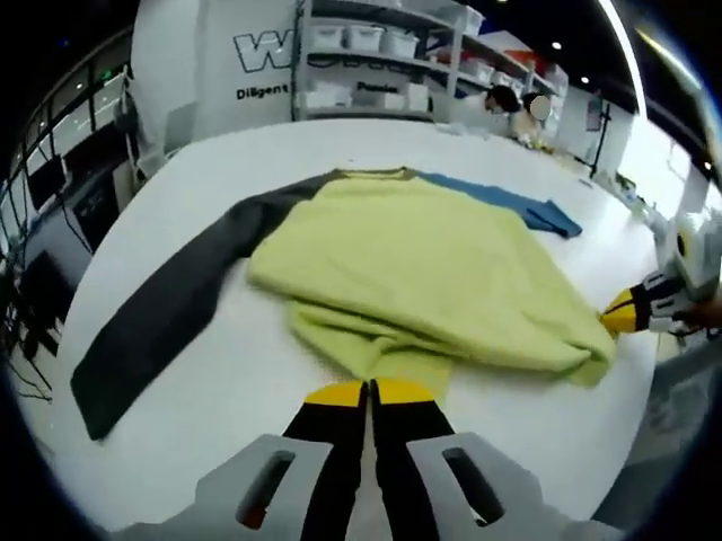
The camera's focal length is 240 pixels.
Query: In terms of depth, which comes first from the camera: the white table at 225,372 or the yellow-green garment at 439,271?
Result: white table
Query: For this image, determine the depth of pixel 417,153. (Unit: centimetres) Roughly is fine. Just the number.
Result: 50
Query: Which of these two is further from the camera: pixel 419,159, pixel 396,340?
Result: pixel 419,159
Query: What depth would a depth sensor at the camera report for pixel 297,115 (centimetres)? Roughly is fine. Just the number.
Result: 199
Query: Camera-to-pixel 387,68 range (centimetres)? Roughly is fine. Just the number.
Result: 201
